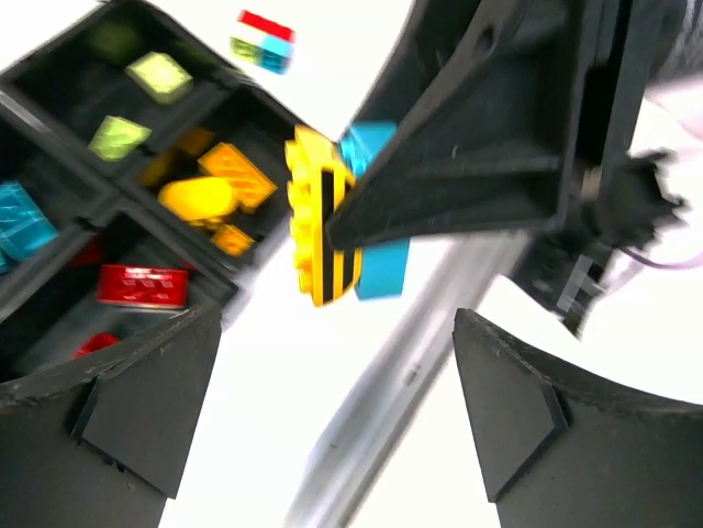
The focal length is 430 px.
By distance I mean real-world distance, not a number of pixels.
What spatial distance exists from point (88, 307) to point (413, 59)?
0.346 meters

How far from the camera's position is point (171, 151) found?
1.176 ft

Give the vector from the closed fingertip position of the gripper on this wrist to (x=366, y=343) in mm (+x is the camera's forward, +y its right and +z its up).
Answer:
(286, 21, -60)

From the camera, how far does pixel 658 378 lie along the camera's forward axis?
52.5 cm

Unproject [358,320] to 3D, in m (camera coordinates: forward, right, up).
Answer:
(0.439, 0.007, -0.053)

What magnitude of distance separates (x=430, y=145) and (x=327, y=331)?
31.1 centimetres

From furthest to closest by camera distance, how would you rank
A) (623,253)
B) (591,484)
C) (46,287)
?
(623,253)
(46,287)
(591,484)

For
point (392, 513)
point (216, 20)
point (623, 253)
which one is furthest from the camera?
point (623, 253)

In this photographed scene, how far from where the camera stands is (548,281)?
1.650 ft

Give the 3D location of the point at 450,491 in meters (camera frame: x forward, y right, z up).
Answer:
(0.418, 0.097, -0.217)

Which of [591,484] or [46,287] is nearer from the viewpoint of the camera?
[591,484]

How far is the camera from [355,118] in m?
0.169

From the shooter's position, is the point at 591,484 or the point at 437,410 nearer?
the point at 591,484

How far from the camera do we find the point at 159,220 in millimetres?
333

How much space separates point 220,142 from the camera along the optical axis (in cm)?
43.3

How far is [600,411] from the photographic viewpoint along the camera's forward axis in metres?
0.062

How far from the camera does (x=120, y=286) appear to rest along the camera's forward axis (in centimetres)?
36.1

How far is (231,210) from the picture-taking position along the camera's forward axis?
40.2cm

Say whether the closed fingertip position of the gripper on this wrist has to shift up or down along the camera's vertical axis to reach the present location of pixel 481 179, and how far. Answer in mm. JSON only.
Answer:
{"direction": "up", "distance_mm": 47}

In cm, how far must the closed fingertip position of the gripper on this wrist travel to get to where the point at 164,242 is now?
23.1

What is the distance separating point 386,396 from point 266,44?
38.8cm

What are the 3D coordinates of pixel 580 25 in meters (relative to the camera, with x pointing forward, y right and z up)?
(0.110, 0.059, 0.062)

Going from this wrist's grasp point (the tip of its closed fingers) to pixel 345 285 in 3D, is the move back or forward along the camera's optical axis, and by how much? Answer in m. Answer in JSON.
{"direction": "forward", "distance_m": 0.021}

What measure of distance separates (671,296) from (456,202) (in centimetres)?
56.8

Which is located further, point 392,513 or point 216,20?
point 216,20

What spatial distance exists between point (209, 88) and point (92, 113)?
0.446ft

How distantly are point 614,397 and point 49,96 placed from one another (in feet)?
1.511
